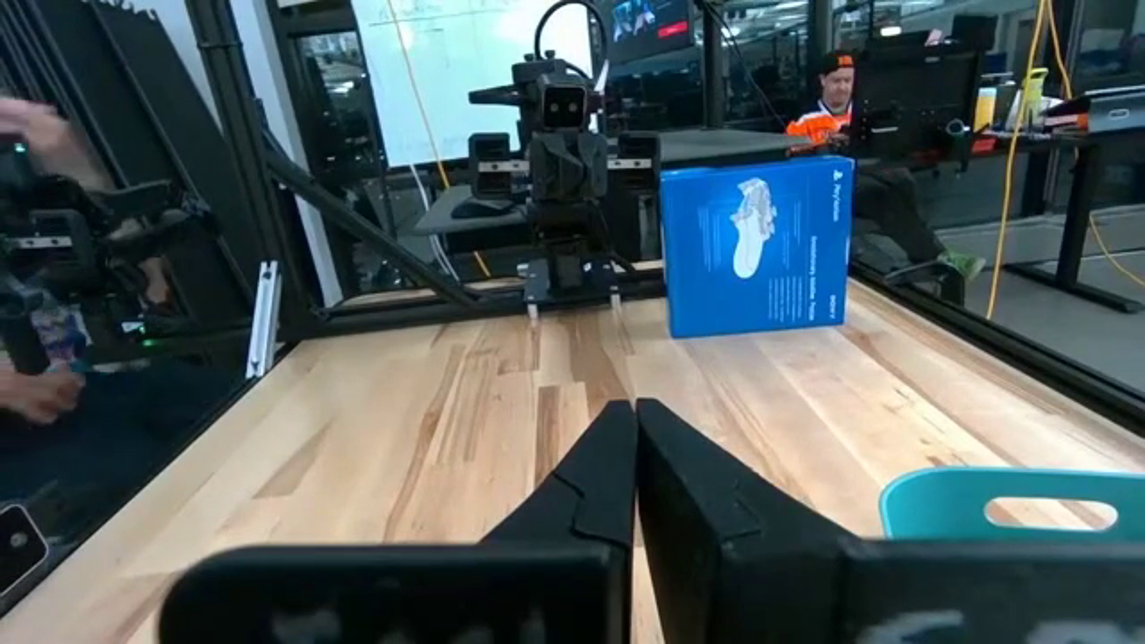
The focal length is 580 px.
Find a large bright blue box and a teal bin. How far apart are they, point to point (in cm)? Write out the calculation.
Large bright blue box: pixel (757, 217), depth ~ 57.3 cm
Teal bin: pixel (936, 499), depth ~ 25.2 cm
Difference across the image ~ 18.2 cm
Depth difference = 57.3 - 25.2 = 32.1 cm
Distance = sqrt(difference across the image**2 + depth difference**2) = sqrt(18.2**2 + 32.1**2) = 36.9 cm
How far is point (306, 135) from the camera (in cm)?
344.7
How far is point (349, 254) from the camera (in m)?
3.53
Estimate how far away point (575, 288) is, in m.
0.75
